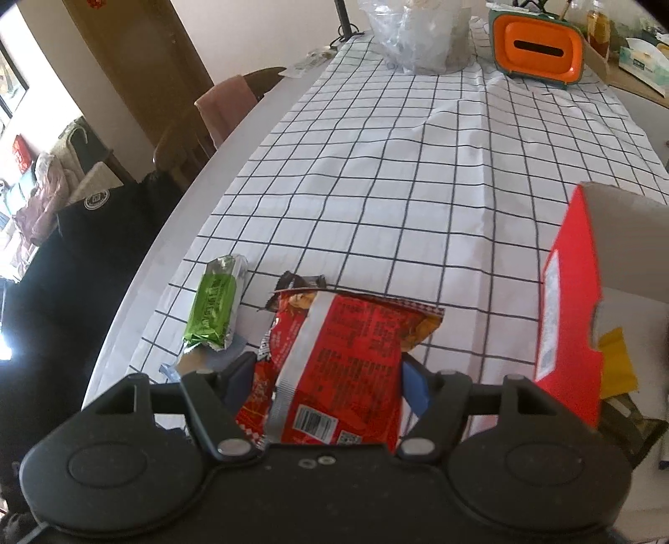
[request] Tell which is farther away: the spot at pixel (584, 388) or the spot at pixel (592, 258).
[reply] The spot at pixel (592, 258)
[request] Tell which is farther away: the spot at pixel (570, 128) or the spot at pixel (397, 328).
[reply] The spot at pixel (570, 128)
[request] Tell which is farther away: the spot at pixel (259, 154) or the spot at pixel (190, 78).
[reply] The spot at pixel (190, 78)
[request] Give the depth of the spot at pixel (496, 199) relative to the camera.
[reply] Approximately 0.293 metres
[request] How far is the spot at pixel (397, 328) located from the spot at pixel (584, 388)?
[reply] Approximately 0.103 metres
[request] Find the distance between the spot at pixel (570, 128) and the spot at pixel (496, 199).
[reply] Approximately 0.245 metres
